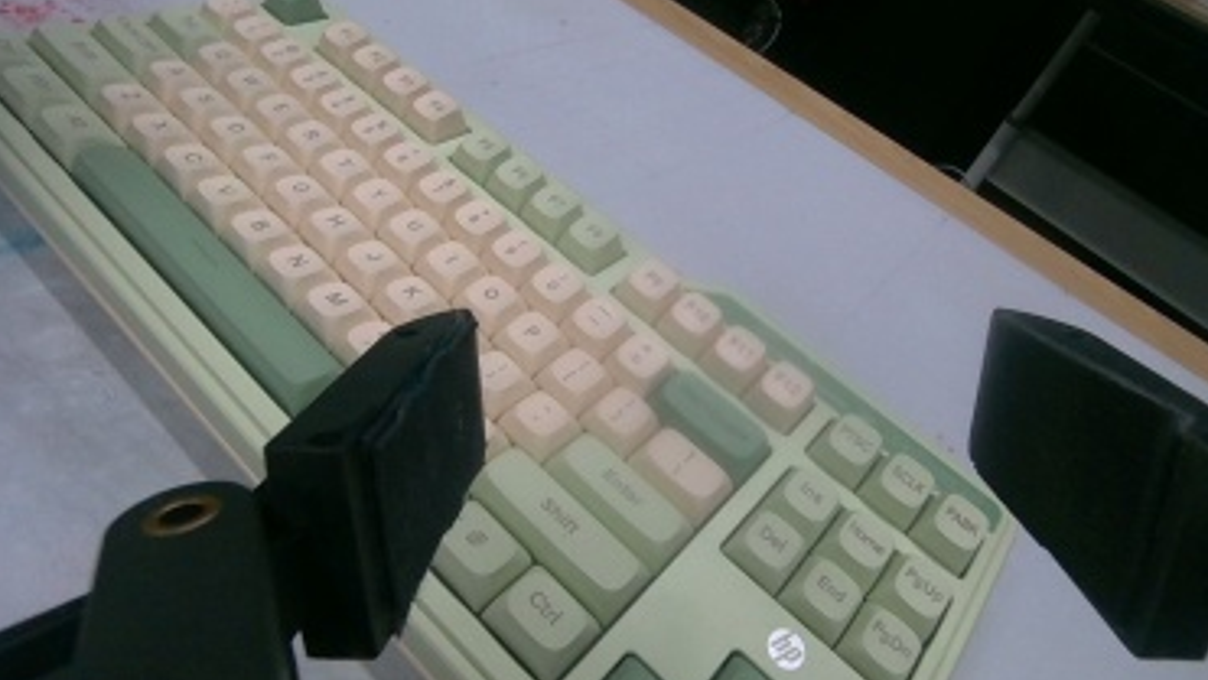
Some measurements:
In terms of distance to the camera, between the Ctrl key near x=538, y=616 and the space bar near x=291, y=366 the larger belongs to the space bar.
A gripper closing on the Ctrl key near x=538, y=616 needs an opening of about 2.1 centimetres.
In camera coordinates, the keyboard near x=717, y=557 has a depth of 18.9 centimetres.
